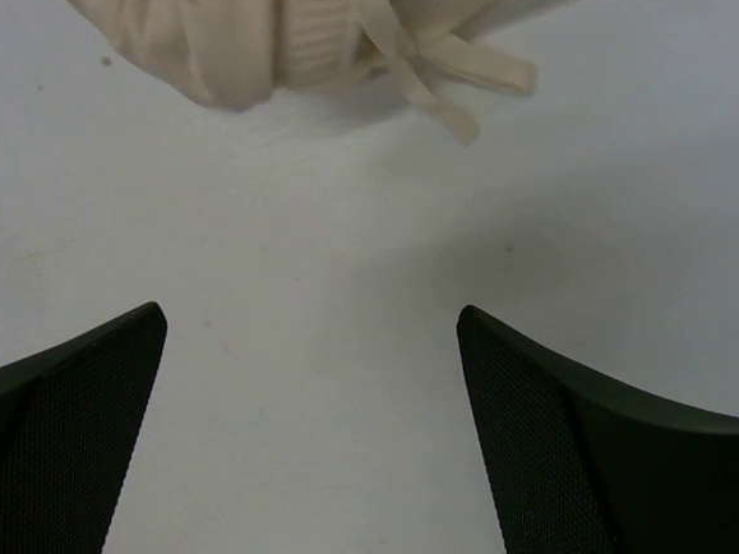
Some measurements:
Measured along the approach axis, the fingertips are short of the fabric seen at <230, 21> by 9.1 cm.
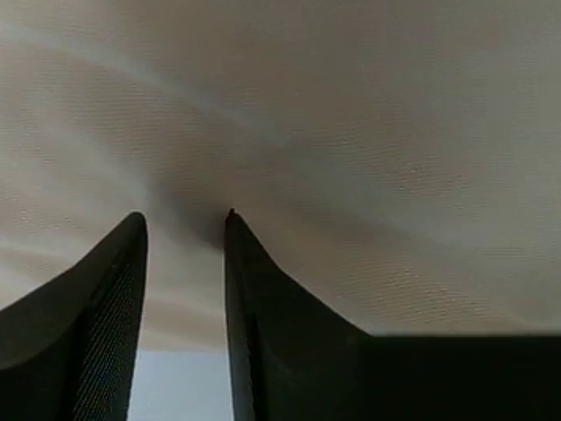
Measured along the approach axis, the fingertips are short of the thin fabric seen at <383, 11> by 0.8 cm.
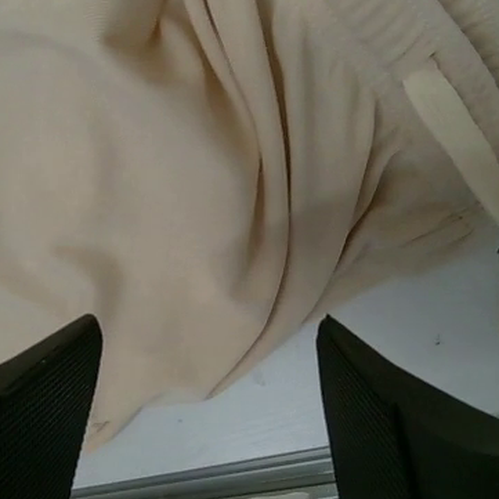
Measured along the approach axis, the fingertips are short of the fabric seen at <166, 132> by 9.8 cm.
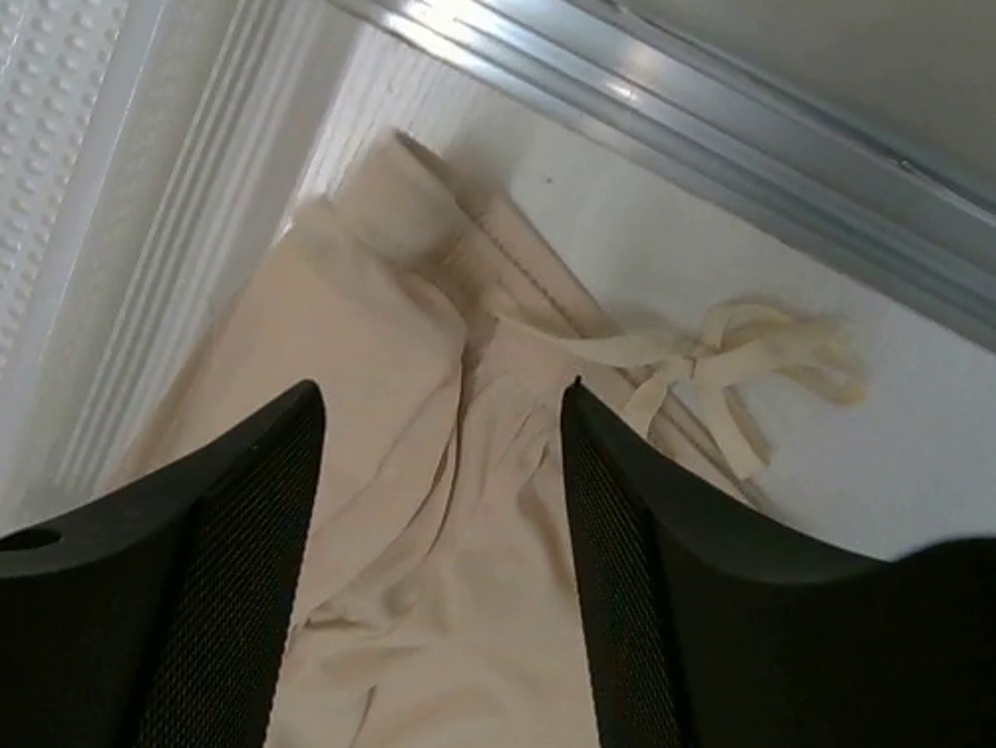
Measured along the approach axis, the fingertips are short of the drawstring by 11.6 cm.
